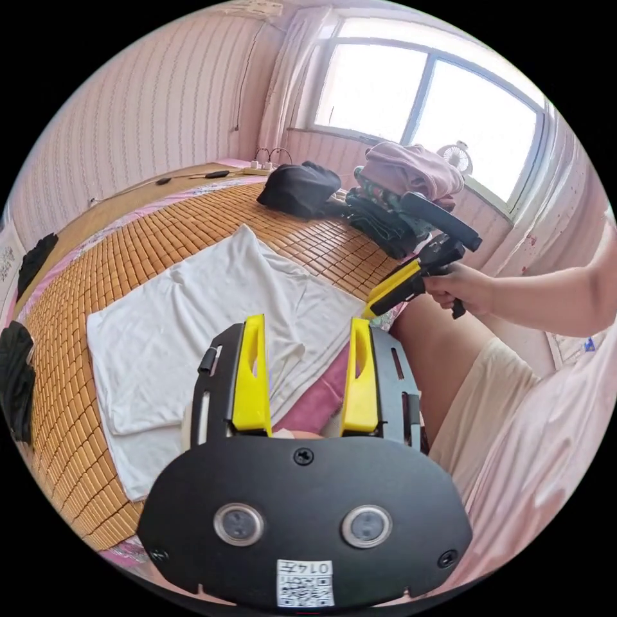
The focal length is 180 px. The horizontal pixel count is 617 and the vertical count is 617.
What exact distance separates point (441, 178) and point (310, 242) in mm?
448

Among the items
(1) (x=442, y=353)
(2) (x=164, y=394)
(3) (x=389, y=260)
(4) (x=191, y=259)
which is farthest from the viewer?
(3) (x=389, y=260)

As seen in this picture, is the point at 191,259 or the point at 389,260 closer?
the point at 191,259

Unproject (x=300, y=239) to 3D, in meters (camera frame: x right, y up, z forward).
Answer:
(-0.032, 0.224, 0.513)

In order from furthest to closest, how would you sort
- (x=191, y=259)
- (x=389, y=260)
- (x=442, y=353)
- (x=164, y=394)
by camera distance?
1. (x=389, y=260)
2. (x=191, y=259)
3. (x=442, y=353)
4. (x=164, y=394)

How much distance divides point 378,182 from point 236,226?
482 millimetres

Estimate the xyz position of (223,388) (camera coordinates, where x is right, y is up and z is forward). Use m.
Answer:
(-0.038, -0.032, 0.070)

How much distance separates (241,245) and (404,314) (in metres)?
0.457

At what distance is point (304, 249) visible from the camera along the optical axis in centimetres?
48.5

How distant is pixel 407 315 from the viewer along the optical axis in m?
0.419

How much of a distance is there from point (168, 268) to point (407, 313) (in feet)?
2.011

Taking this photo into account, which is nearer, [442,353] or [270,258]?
[442,353]

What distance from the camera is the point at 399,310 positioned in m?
0.448

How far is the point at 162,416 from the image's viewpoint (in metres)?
0.185

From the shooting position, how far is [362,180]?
1.807 ft

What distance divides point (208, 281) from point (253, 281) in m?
0.101

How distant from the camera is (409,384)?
74mm

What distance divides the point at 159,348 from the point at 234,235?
35.9 centimetres

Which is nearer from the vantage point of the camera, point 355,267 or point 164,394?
point 164,394

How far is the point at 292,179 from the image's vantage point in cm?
55.5

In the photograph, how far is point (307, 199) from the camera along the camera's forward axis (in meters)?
0.579

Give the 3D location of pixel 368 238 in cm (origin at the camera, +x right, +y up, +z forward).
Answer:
(20.8, 27.3, 60.1)

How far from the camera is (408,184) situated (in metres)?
0.390
